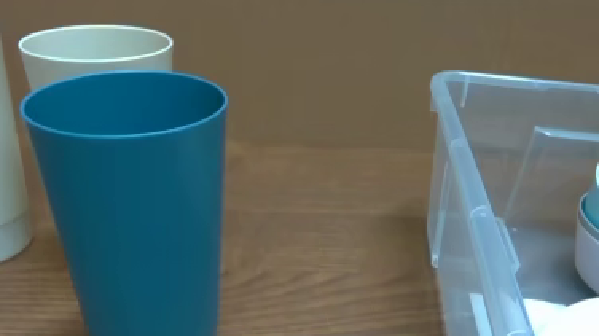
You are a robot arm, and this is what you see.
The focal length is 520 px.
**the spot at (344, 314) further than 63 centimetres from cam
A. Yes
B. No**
B. No

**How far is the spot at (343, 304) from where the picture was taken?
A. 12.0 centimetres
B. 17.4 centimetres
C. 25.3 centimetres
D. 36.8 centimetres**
D. 36.8 centimetres

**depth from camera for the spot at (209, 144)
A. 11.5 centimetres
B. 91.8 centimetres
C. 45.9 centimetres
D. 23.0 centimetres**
D. 23.0 centimetres

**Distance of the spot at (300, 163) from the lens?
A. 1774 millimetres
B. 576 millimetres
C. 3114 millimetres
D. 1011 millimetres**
B. 576 millimetres

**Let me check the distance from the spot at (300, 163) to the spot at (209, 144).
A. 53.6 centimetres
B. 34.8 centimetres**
B. 34.8 centimetres

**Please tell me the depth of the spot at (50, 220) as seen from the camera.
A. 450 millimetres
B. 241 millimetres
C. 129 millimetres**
A. 450 millimetres

